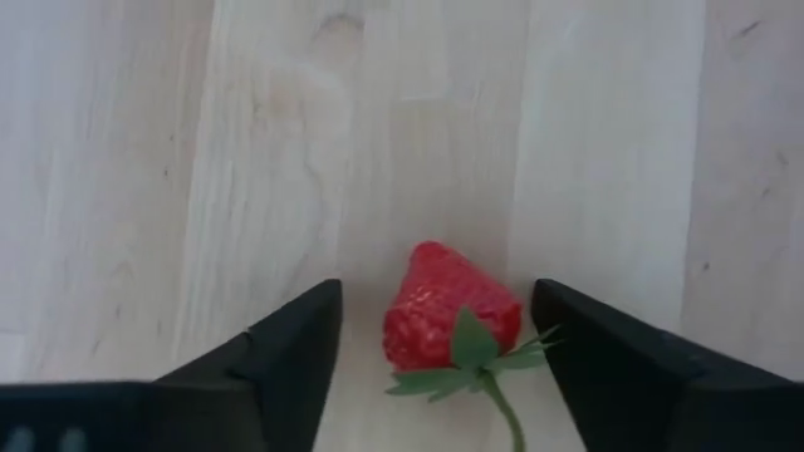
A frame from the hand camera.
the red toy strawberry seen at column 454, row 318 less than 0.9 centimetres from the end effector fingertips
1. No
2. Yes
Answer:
1
